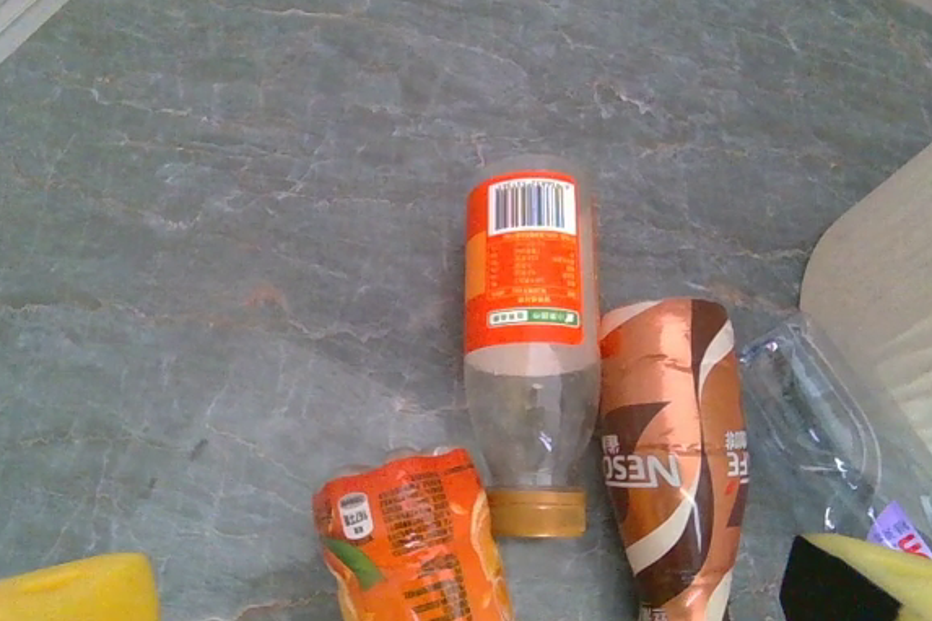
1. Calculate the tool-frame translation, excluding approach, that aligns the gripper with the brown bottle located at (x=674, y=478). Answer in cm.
To line the gripper up with the brown bottle located at (x=674, y=478) in its own frame, it should move 7.9 centimeters right and 8.5 centimeters down.
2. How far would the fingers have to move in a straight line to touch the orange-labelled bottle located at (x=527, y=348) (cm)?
16.0 centimeters, roughly.
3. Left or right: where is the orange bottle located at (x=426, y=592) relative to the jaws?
It's left for the orange bottle located at (x=426, y=592).
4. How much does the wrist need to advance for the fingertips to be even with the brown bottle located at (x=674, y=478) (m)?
Looks like 0.128 meters.
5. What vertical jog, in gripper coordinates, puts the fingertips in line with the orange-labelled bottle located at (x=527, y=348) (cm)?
The up/down offset of the orange-labelled bottle located at (x=527, y=348) from the tool axis, in the gripper's own frame, is 4.2 centimeters down.
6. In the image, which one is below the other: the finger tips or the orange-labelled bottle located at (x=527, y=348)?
In the image, the finger tips are below the orange-labelled bottle located at (x=527, y=348).
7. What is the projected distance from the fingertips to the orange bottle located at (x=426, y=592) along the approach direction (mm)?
79 millimeters forward.
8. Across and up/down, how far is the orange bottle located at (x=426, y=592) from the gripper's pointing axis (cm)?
The in-plane displacement from the gripper axis to the orange bottle located at (x=426, y=592) amounts to 1.3 centimeters left and 9.3 centimeters down.
